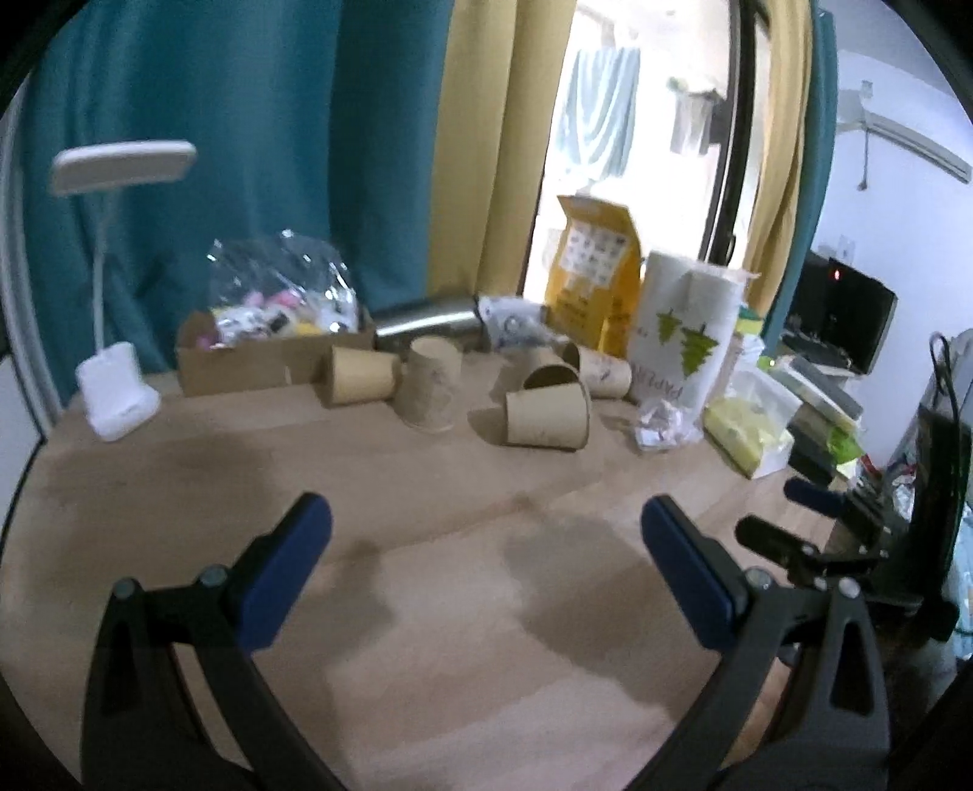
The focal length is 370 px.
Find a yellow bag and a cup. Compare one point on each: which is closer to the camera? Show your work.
Yellow bag: at (593, 281), depth: about 50.8 cm
Cup: at (552, 415), depth: about 37.3 cm
Compare the depths: 37.3 < 50.8
Closer to the camera: cup
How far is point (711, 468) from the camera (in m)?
0.399
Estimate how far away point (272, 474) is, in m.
0.302
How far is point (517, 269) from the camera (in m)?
0.587
